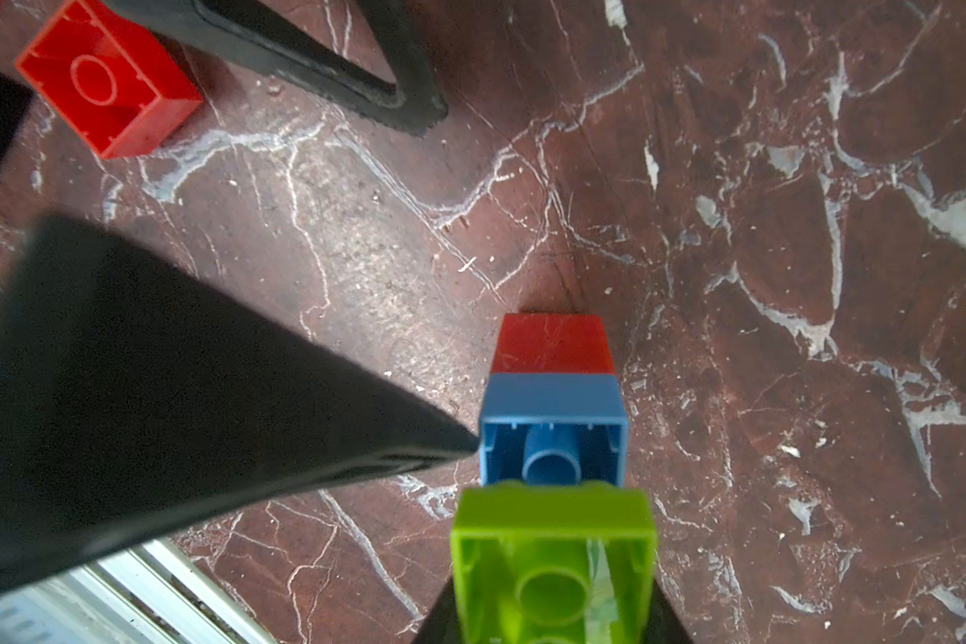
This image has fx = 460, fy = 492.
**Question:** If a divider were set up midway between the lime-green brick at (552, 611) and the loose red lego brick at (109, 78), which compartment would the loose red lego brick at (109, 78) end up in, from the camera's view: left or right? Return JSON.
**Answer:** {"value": "left"}

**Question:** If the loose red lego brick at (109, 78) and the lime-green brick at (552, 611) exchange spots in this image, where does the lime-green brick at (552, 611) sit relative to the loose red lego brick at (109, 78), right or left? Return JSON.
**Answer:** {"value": "left"}

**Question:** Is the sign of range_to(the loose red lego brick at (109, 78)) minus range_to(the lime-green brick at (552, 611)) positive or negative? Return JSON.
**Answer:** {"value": "positive"}

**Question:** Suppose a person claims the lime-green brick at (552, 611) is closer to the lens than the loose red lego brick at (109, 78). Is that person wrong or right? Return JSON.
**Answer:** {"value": "right"}

